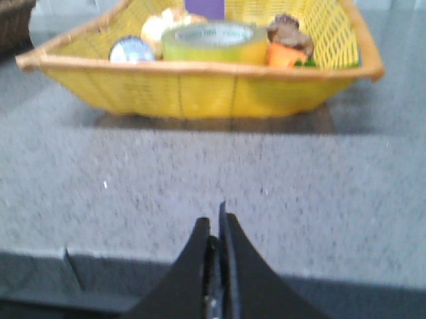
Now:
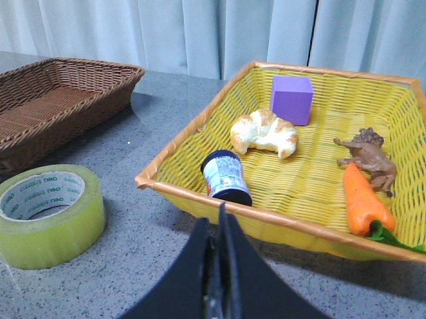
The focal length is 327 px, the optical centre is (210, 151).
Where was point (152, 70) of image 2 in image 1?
[58, 13]
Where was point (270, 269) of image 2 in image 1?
on the gripper
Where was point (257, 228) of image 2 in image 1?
[171, 93]
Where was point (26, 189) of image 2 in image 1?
out of view
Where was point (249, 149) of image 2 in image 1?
hidden
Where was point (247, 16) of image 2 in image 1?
out of view
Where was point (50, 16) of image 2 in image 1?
out of view
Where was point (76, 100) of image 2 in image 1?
out of view
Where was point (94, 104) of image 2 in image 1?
out of view
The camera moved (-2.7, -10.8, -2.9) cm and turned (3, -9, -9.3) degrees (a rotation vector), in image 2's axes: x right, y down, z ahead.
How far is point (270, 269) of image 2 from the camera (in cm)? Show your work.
Match in image 1: it moves with the camera, so can't triangulate
Depth ≈ 7.9 cm
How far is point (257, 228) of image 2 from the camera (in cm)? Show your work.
Match in image 1: (171, 93)
Lens distortion: small
Corrected for the turn = (171, 93) rotated by (-3, 9, 9.3) degrees = (231, 109)
Disparity in y = 109 - 228 = -119 px
Pixels from centre = 109 - 151 = -42 px
Depth = (focal length · move down - pixels from centre · move ahead) / disparity = (327 · (-10.8) - (-42) · (-2.9)) / (-119) = (-3531.6 - 121.8) / (-119) = -3653.4 / (-119) = 30.7 cm
